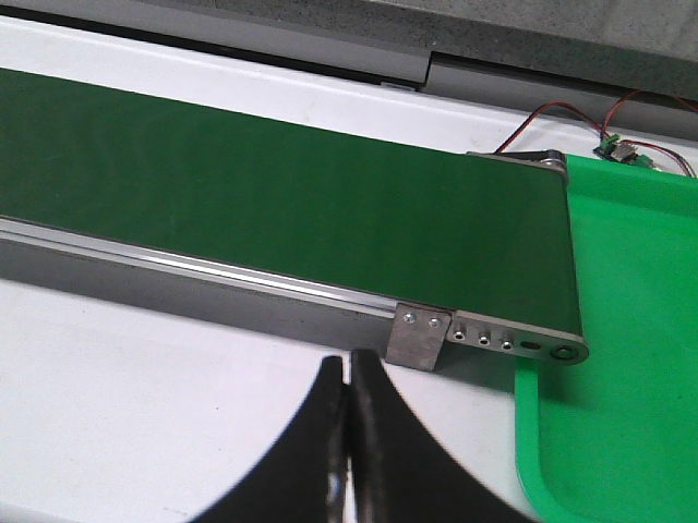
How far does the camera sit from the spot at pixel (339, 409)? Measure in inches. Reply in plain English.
The spot at pixel (339, 409) has a depth from the camera of 3.5 in.
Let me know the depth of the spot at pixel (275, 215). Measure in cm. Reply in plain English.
The distance between the lens and the spot at pixel (275, 215) is 35.8 cm.
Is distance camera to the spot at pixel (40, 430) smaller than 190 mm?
nope
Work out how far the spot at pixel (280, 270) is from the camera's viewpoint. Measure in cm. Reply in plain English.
The depth of the spot at pixel (280, 270) is 32.9 cm.
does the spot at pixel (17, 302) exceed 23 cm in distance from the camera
yep
